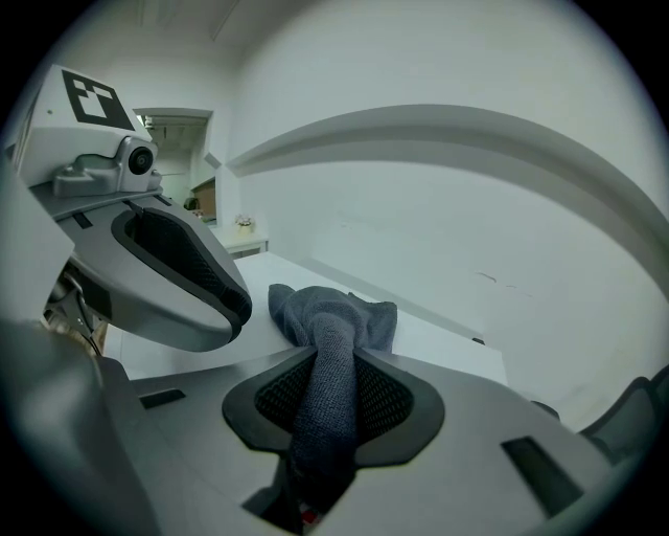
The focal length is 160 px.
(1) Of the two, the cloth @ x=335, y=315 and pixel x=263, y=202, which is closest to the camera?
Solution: the cloth @ x=335, y=315
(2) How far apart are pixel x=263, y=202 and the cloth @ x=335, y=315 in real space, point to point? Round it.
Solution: 139cm
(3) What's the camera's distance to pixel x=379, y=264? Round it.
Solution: 71cm
